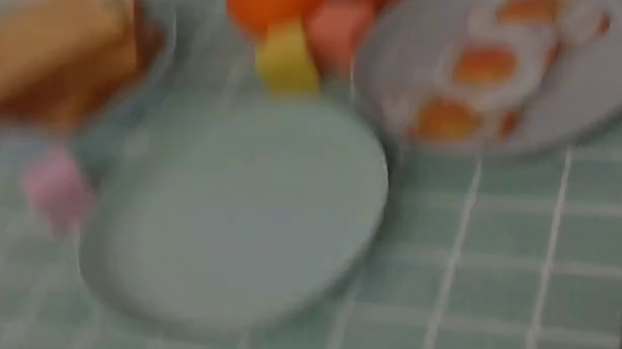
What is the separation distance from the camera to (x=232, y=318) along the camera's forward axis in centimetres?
49.4

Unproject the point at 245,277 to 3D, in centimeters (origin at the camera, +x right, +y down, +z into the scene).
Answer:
(-3.6, 5.7, 51.1)

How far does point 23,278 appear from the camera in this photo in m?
0.57

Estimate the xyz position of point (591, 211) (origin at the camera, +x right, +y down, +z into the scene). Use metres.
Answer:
(0.144, 0.019, 0.473)

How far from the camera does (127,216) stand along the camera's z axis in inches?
22.51

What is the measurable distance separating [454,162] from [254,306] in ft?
0.46

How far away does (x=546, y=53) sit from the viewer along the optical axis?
0.55m

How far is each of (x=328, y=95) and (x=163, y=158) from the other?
11.5cm

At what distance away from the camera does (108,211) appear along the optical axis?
1.872 feet

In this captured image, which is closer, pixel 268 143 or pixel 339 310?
pixel 339 310

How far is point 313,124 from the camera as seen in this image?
22.43 inches

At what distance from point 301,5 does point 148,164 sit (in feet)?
0.49

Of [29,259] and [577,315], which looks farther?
[29,259]

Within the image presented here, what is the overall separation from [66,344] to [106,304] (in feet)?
0.12

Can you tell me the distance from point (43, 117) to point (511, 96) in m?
0.33

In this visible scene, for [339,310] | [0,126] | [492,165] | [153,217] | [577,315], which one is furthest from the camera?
[0,126]

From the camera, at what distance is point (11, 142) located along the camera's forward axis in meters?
0.67

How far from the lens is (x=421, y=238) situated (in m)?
0.49

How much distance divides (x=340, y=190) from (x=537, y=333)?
14.7 cm

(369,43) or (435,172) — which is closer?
(435,172)

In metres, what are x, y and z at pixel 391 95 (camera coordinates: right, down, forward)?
(0.050, -0.049, 0.569)

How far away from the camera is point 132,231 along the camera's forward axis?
1.848ft

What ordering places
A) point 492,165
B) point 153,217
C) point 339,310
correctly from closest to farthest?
point 339,310
point 492,165
point 153,217
